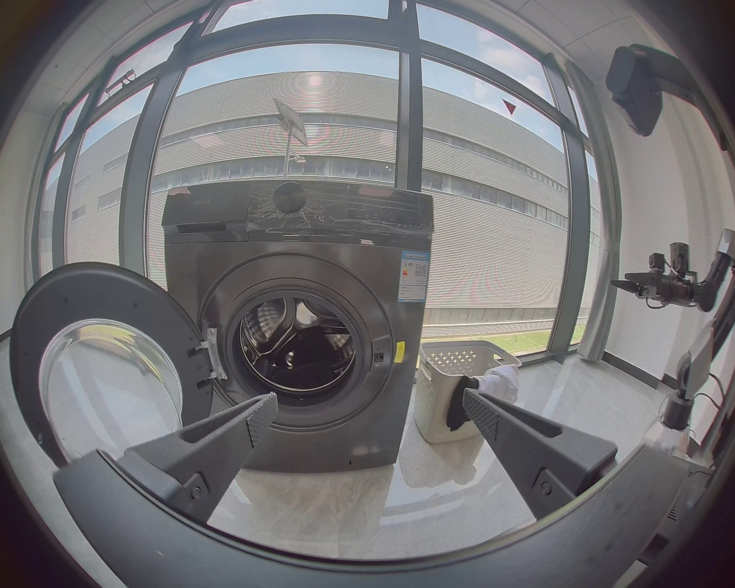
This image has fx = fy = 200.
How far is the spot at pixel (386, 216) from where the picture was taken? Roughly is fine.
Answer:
About 0.39 m.
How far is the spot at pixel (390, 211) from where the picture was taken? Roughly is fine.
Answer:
About 0.39 m.
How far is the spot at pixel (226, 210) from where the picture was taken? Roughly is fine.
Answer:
About 0.33 m.
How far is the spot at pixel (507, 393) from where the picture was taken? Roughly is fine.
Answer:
About 0.55 m.
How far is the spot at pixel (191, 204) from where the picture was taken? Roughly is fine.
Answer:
About 0.32 m.
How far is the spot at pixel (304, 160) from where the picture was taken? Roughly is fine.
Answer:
About 0.86 m.
